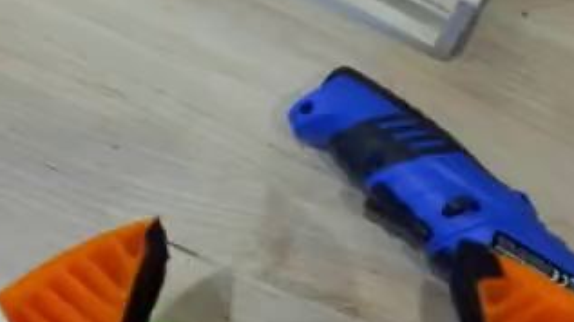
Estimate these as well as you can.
What's the depth to the point at (x=326, y=236)? Reply in plain English. Answer: The depth at the point at (x=326, y=236) is 0.323 m.
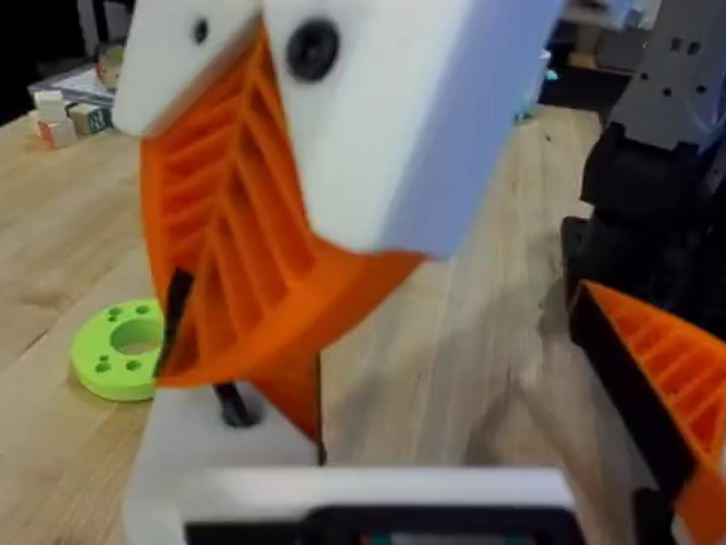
What's the depth to the holder @ (x=289, y=492)? Reply in plain English. Answer: The depth at the holder @ (x=289, y=492) is 0.085 m.
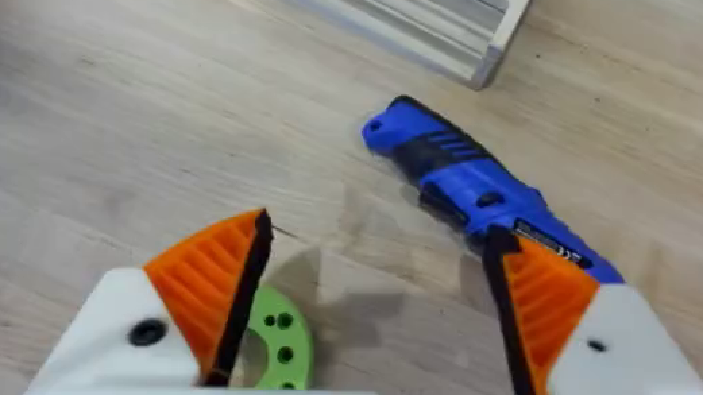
What's the depth to the screwdriver @ (x=479, y=184)? Reply in plain English. Answer: The depth at the screwdriver @ (x=479, y=184) is 0.293 m.
